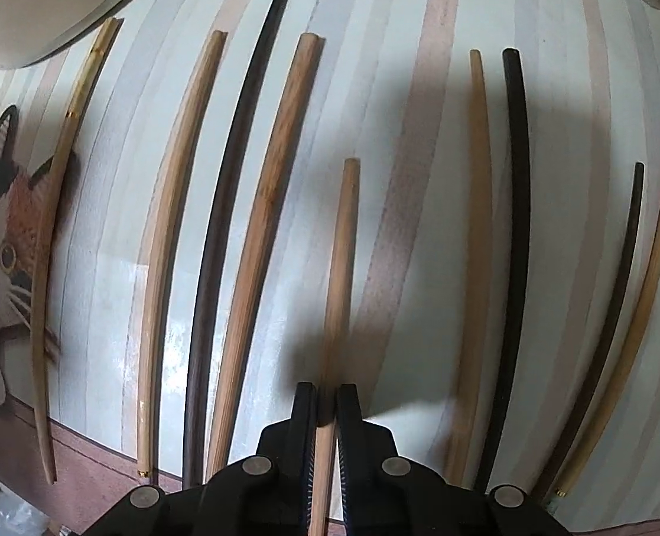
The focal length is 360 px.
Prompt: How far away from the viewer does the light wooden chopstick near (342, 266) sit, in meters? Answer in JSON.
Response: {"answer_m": 0.122}

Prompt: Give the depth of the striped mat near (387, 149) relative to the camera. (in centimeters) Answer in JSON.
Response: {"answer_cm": 11.7}

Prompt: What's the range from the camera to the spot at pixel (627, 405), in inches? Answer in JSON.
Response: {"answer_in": 4.4}

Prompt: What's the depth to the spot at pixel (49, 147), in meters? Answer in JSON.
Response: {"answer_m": 0.124}

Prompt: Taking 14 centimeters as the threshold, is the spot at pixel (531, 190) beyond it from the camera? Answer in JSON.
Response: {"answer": false}

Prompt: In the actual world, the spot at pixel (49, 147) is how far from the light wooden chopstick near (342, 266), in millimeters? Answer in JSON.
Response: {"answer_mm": 146}

